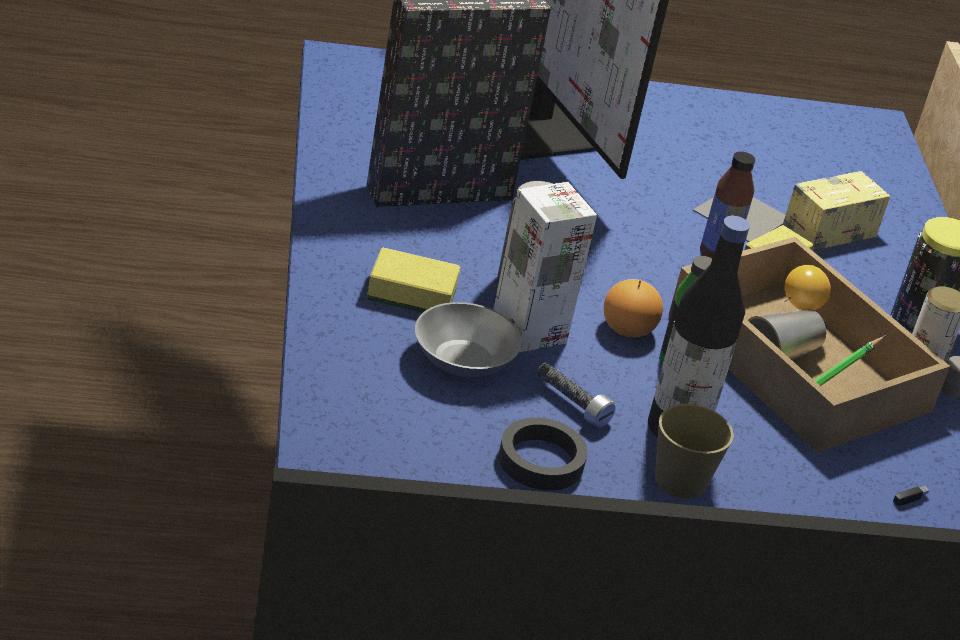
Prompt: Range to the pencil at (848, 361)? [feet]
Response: 7.9 feet from the camera.

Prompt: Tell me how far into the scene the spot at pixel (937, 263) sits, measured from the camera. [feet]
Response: The depth is 8.1 feet.

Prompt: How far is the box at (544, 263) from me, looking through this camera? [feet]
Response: Depth: 7.6 feet.

